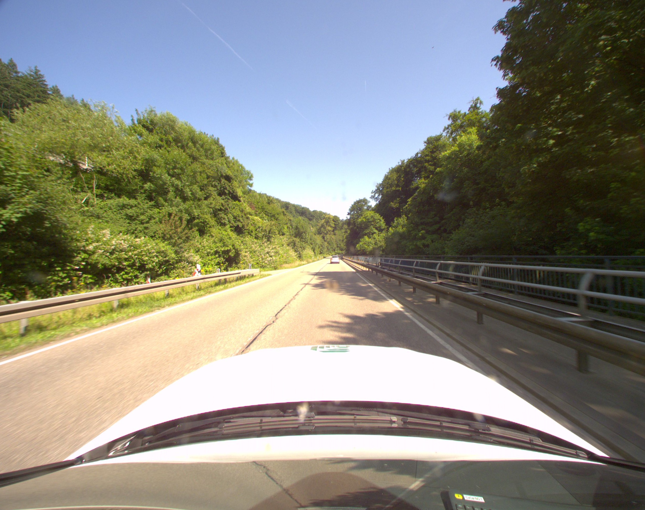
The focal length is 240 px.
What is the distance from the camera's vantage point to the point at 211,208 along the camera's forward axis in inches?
993

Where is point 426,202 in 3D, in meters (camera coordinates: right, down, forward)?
(14.60, -7.41, 35.31)

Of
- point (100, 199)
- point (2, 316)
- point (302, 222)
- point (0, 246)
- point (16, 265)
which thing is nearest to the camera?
point (2, 316)

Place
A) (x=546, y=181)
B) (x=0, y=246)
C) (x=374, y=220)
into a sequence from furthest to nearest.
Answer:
(x=374, y=220), (x=546, y=181), (x=0, y=246)

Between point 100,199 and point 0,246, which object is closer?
point 0,246

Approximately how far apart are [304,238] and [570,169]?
3924 centimetres

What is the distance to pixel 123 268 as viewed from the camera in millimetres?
13194

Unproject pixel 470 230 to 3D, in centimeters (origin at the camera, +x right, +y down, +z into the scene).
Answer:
(1297, -205, 2178)

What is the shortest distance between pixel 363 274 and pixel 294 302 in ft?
33.1

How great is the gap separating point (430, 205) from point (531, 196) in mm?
25794

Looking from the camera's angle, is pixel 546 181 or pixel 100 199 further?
pixel 100 199

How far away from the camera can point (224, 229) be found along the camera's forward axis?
26539 mm

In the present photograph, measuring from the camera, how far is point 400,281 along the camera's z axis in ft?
35.8

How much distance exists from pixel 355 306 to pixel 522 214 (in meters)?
11.5

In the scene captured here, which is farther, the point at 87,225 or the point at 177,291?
the point at 87,225

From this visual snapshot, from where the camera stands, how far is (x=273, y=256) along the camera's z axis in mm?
29770

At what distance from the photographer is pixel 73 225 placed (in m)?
10.7

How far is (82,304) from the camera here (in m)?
6.11

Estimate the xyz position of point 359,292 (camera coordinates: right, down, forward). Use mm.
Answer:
(1176, 1374, 8707)

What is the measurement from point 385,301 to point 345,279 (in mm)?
6531

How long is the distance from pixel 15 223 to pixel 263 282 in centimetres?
980

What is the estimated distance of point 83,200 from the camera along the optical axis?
16.4 metres

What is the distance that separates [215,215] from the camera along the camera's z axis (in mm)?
27572
